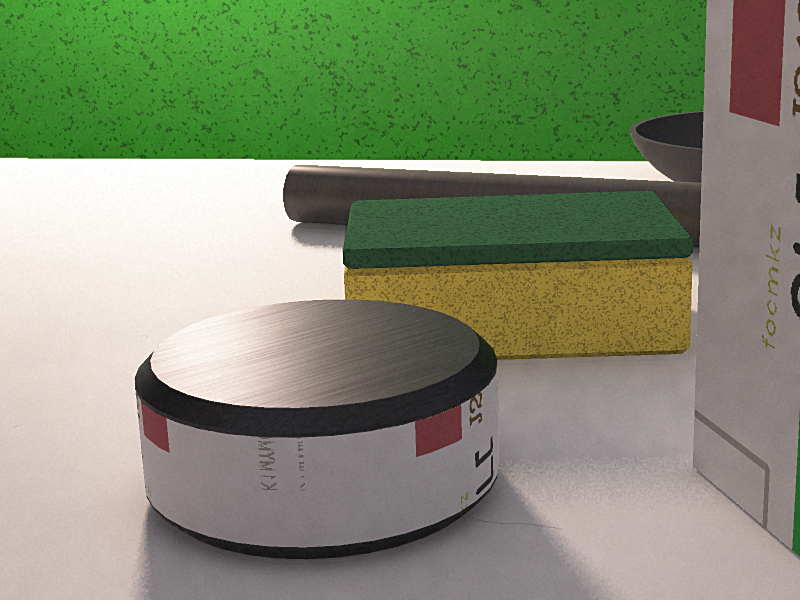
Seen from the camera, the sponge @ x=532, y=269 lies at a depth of 0.393 m.
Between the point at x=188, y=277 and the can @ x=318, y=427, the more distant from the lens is the point at x=188, y=277.
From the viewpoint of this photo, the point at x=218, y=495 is 0.282 m away.
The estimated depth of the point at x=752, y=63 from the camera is 0.274 m.
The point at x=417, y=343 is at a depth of 0.312 m.
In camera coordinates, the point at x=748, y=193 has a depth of 0.282 m.
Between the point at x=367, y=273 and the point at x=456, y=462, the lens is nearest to the point at x=456, y=462.
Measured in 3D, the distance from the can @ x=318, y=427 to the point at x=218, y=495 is 0.028 m.
